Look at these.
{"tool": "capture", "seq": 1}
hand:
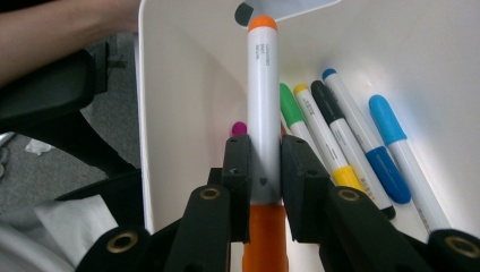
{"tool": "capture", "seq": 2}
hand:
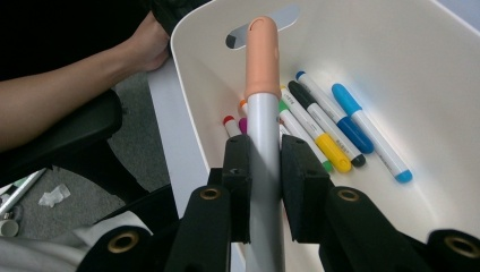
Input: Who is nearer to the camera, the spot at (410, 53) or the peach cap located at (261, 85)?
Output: the peach cap located at (261, 85)
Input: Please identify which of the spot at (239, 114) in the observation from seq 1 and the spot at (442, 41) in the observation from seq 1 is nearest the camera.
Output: the spot at (442, 41) in the observation from seq 1
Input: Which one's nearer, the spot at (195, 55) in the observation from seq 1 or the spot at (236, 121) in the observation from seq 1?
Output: the spot at (195, 55) in the observation from seq 1
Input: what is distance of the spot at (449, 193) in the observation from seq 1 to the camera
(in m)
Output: around 0.19 meters
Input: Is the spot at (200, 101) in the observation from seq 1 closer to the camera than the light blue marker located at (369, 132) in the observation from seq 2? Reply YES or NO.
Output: YES
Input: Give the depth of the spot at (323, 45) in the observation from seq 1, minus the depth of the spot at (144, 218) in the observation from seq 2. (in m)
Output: -0.19 meters
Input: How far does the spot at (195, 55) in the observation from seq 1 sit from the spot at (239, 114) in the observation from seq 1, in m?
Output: around 0.08 meters
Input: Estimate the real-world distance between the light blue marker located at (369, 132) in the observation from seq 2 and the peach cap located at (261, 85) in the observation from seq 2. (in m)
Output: around 0.22 meters
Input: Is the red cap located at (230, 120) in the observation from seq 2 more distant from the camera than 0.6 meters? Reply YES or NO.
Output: NO
